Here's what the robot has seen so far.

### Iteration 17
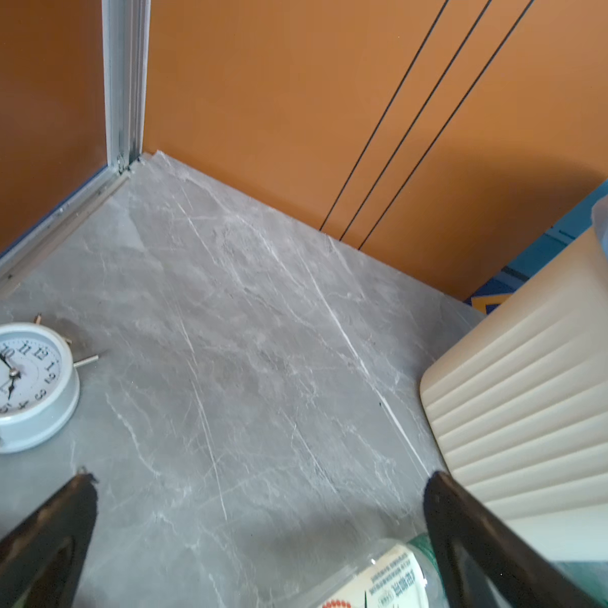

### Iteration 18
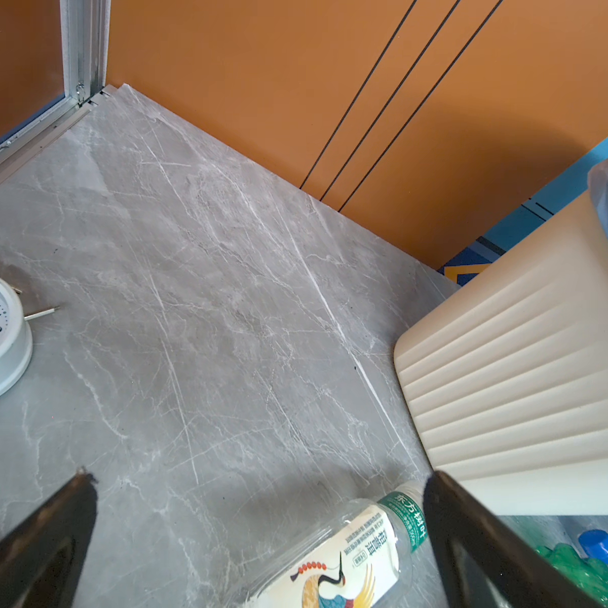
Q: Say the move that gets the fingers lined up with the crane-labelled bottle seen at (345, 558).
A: Right 57 millimeters, down 159 millimeters.
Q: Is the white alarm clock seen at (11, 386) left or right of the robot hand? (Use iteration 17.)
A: Left.
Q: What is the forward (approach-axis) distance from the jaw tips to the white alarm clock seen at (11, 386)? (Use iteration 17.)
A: 143 millimeters.
